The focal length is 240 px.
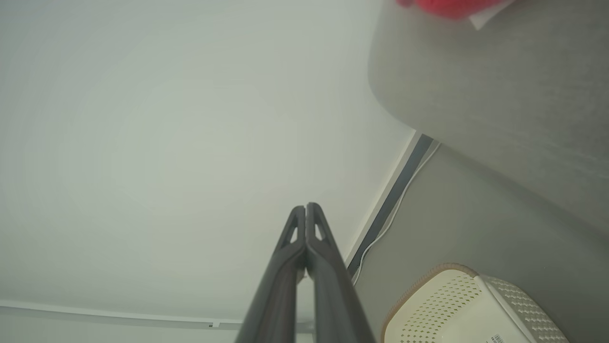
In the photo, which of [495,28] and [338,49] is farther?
[338,49]

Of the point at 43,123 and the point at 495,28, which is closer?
the point at 495,28

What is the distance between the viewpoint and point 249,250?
761 millimetres

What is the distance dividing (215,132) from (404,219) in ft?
1.94

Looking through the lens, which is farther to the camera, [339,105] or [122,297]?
[122,297]

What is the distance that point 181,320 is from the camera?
2.773 feet

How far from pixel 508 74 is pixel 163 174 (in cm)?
66.1

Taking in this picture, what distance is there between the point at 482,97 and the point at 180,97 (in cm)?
53.8

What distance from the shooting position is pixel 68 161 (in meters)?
0.53

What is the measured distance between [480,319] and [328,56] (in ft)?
2.01

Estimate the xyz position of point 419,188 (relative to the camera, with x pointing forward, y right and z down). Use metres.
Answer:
(0.675, 0.337, 0.051)

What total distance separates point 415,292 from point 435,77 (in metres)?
0.40

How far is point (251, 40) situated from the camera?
18.95 inches

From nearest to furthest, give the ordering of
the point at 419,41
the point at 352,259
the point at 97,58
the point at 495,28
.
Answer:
the point at 495,28 → the point at 419,41 → the point at 97,58 → the point at 352,259

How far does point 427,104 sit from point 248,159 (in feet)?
1.50

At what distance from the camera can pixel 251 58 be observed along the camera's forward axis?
0.50 metres

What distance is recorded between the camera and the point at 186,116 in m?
0.53

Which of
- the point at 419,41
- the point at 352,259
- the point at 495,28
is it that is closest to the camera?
the point at 495,28

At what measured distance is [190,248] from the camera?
715 mm

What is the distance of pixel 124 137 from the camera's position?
53.0 cm

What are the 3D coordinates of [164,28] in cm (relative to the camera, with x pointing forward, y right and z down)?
(44.5, -26.9, -27.6)

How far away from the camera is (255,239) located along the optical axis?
2.435 ft

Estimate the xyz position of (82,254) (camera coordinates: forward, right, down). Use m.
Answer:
(0.656, -0.640, 0.241)
